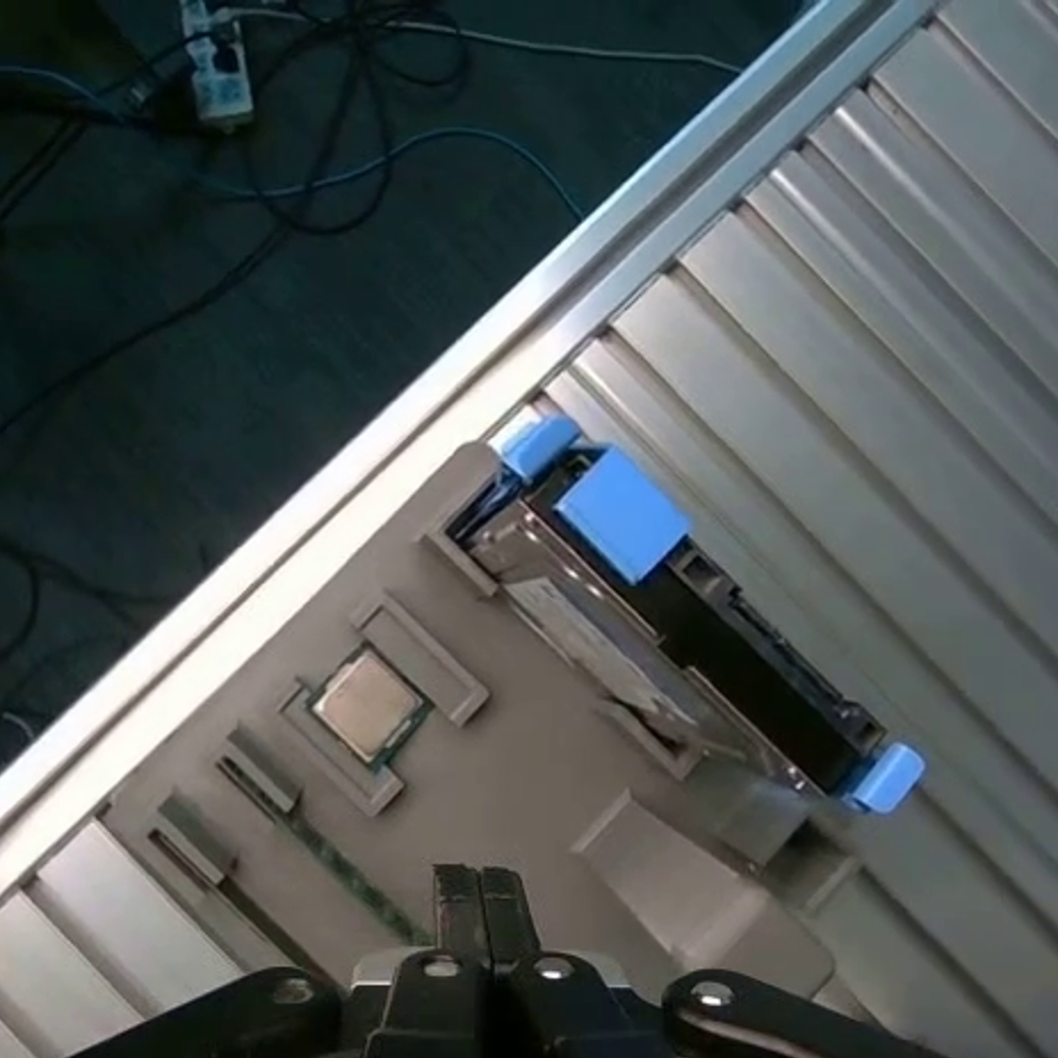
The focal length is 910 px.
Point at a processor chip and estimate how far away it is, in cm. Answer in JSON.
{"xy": [370, 707], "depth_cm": 34.0}
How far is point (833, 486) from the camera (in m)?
0.37
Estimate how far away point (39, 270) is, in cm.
117.6
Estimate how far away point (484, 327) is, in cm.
36.6
